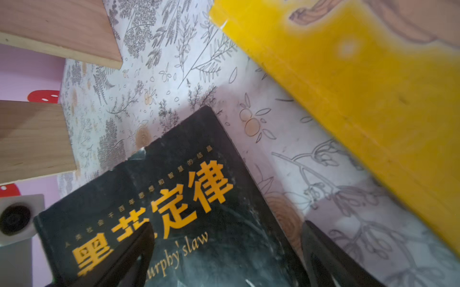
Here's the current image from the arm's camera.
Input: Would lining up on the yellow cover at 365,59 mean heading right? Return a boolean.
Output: true
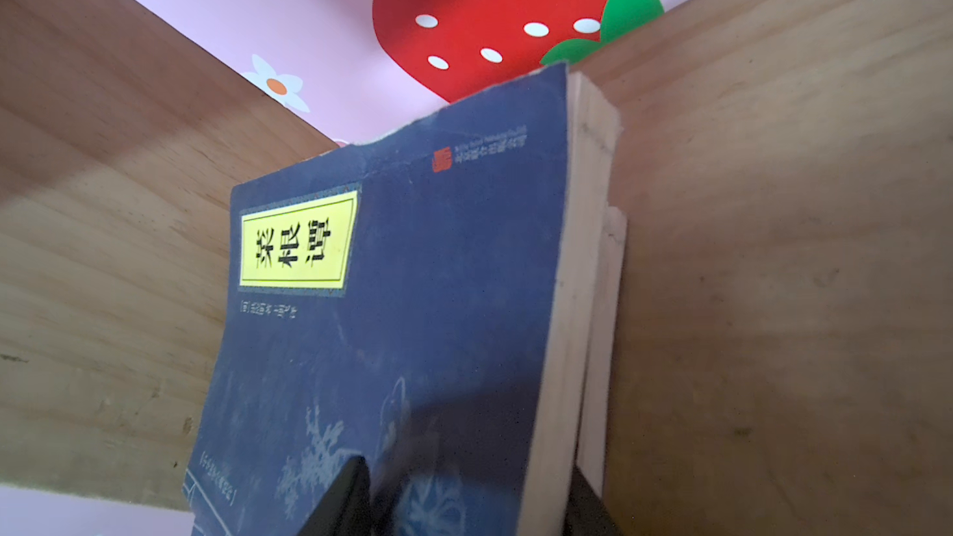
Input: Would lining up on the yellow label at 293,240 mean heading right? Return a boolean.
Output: false
